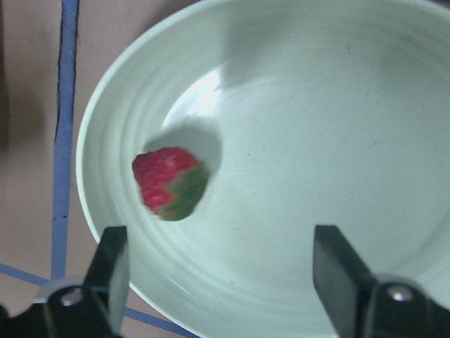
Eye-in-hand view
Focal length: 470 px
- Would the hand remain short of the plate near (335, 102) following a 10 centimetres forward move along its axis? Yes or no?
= No.
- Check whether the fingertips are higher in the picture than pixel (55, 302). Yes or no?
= Yes.
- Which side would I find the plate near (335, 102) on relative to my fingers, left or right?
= right
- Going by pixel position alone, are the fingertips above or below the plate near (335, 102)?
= Below.
